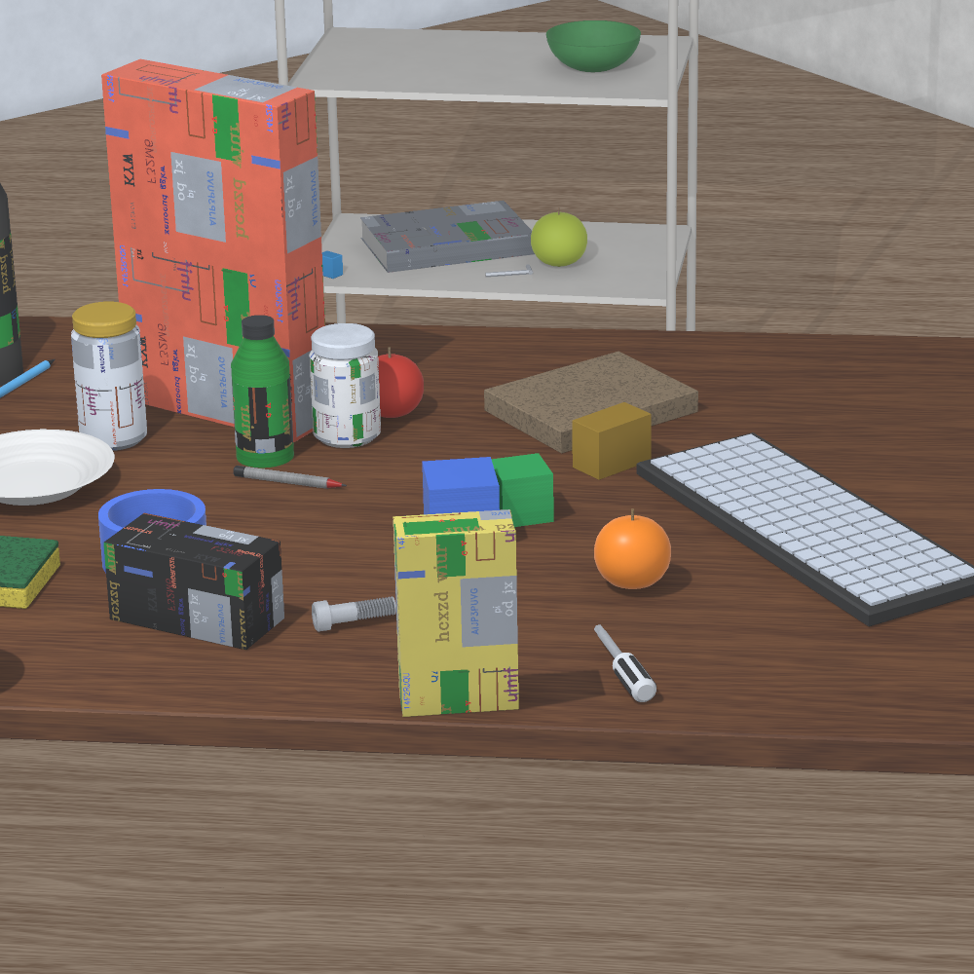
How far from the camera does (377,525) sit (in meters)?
2.66

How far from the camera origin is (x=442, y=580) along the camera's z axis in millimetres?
2293

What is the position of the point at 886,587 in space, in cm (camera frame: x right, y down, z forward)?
(33.5, 8.4, 249.0)

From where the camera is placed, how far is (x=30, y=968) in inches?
125.23

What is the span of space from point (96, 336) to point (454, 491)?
1.338 feet

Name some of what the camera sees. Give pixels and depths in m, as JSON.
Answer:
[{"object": "bottle", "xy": [261, 396], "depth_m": 2.746}, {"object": "bolt", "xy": [350, 612], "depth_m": 2.471}]

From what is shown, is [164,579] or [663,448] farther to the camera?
[663,448]

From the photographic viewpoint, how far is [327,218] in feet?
17.45

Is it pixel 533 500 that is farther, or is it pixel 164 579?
pixel 533 500

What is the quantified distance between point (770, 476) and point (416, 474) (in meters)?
0.33

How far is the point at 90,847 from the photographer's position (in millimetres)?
3400

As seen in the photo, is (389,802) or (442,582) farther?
(389,802)

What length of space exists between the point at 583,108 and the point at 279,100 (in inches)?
126.66

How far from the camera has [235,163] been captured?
107.85 inches

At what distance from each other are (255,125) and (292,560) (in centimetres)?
41.1

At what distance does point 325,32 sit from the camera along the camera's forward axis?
431.5cm

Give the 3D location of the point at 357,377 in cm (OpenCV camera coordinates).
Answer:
(-12.1, -10.2, 278.1)

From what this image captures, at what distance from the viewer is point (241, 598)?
2.43 m
